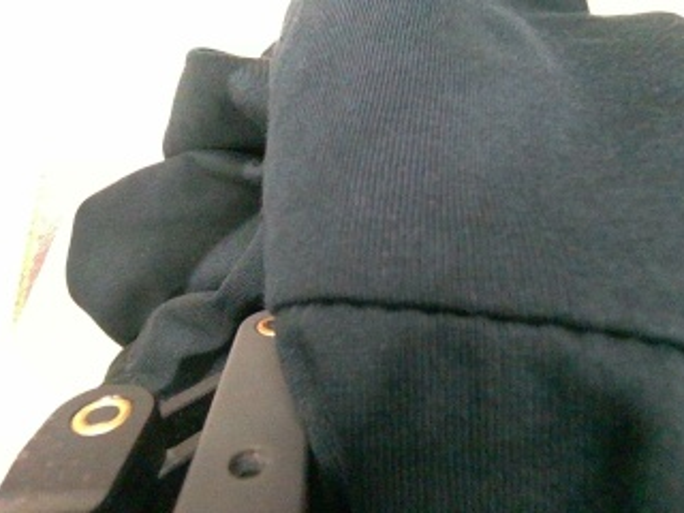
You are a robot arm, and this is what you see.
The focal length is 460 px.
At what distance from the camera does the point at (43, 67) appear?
17.9 cm.
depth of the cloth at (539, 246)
6.1 cm.
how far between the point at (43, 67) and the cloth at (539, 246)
19.5 cm.
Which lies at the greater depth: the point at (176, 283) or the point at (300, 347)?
The point at (176, 283).
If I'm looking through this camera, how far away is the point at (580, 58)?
7.6 cm.
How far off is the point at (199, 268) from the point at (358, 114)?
8.5 cm.
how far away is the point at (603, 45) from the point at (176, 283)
12.3 cm.
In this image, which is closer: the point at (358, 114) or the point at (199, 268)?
The point at (358, 114).
